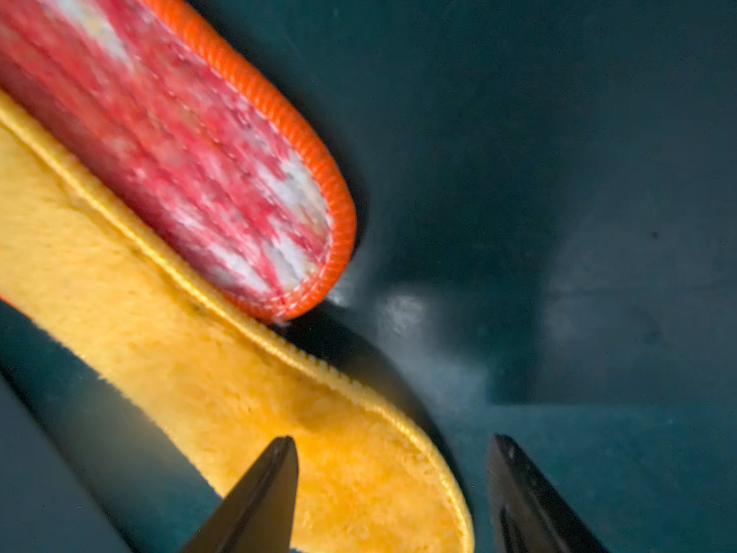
### What's the z-distance of the spot at (505, 151) from the camera?
77 mm

### what is distance of the slanted yellow insole @ (153, 314) to the camera
106 mm

### The spot at (32, 294) is how far from the camera?
110 mm

### Nearer to camera: the spot at (485, 160), or the spot at (340, 326)?
the spot at (485, 160)

### Which sits closer to the camera, the spot at (680, 163) or the spot at (289, 504), in this frame?
the spot at (680, 163)

### From where this photo was taken, how far away is the spot at (429, 286)?
95 mm

### How distant is the spot at (505, 151) from the slanted yellow insole @ (153, 314)?
109 mm

